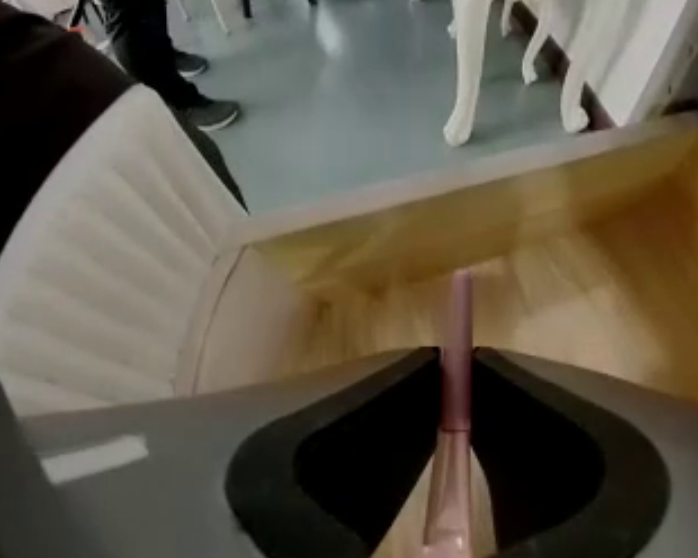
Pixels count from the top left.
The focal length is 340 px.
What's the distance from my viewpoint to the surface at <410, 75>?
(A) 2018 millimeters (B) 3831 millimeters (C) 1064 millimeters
(C) 1064 millimeters
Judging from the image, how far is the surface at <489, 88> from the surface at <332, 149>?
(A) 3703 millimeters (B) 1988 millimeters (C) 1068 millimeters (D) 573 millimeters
(D) 573 millimeters
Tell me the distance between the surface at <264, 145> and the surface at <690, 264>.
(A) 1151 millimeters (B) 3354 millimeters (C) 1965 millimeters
(A) 1151 millimeters
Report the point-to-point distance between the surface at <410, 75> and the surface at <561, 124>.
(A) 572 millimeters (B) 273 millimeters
(A) 572 millimeters
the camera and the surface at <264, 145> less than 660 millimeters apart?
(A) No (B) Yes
(A) No
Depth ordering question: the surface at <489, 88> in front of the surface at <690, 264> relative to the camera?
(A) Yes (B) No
(B) No
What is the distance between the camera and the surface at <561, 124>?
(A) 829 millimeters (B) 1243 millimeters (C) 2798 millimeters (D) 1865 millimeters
(A) 829 millimeters
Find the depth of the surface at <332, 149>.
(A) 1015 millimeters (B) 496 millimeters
(A) 1015 millimeters
